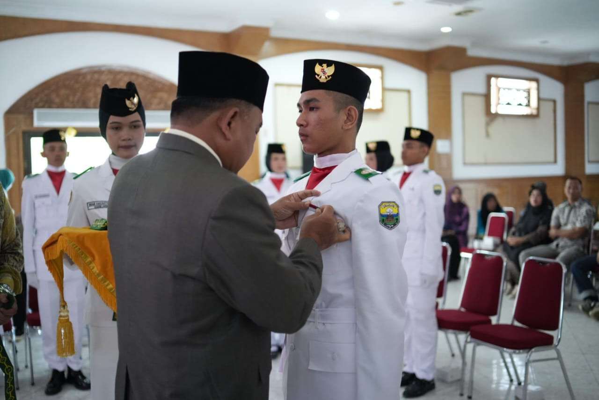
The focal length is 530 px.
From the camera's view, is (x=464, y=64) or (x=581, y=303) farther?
(x=464, y=64)

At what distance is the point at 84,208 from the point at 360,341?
1.48 meters

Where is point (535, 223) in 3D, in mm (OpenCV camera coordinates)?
(3066, 304, 6875)

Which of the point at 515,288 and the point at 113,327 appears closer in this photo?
the point at 113,327

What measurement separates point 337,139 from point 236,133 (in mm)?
648

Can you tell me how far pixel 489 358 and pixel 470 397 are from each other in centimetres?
91

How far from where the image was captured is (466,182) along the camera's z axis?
10859 mm

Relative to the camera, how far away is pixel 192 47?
8.22 m

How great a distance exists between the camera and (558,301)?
338 centimetres

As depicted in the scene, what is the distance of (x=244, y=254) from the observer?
114cm

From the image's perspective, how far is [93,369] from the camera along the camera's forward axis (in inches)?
87.0

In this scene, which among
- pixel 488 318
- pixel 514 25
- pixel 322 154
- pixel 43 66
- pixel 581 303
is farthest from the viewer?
pixel 514 25

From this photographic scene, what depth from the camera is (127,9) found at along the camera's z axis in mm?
7434

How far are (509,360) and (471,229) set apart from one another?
6.98 m

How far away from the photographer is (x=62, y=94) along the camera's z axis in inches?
289

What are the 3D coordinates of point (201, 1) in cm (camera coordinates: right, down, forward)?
(-134, -271, 721)

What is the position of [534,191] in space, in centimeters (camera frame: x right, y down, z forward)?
(307, -11, 691)

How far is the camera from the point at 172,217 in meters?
1.18

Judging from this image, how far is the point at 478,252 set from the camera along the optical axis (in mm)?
4090

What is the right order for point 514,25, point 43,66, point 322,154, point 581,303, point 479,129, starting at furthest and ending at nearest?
point 479,129
point 514,25
point 43,66
point 581,303
point 322,154

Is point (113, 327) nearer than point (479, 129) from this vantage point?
Yes

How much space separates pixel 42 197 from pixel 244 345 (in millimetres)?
3800

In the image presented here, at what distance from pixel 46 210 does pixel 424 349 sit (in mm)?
3245
